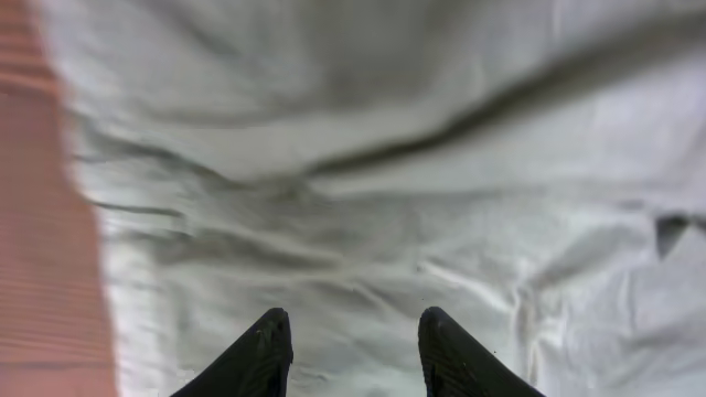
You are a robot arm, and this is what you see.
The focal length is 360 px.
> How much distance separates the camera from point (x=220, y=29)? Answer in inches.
6.8 inches
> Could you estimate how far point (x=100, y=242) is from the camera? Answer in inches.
8.4 inches
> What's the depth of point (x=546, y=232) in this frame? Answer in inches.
8.5 inches
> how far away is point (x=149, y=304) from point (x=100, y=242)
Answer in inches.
2.0 inches
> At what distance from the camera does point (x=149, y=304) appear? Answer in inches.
9.1 inches
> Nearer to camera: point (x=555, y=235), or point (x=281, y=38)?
point (x=281, y=38)
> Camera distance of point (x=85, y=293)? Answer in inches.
9.0 inches
